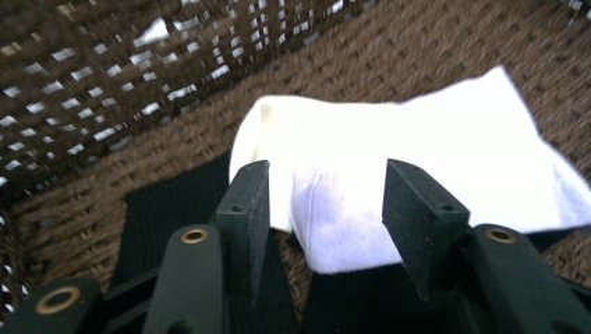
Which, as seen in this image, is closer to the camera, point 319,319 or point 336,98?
point 319,319

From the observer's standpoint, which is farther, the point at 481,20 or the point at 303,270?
the point at 481,20

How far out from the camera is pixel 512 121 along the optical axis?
145 mm

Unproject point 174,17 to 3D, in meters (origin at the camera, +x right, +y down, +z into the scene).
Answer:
(-0.062, -0.077, 0.154)

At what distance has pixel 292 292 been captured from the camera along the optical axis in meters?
0.158

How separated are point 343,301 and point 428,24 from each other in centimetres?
19.3

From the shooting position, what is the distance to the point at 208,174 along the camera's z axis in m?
0.172

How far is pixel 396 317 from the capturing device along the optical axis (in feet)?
0.443

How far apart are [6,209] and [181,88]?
0.123 meters

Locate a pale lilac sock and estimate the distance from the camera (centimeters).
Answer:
[346,221], 11.4 centimeters

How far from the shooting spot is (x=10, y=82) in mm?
135

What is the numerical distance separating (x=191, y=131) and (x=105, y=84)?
53 mm

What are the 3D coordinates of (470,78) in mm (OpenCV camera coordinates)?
(114, -58, 196)

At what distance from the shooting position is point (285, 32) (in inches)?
7.96

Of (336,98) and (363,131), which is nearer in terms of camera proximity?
(363,131)

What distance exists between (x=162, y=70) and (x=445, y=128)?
6.09 inches

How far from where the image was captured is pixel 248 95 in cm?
20.1

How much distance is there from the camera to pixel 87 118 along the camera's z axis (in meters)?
0.172
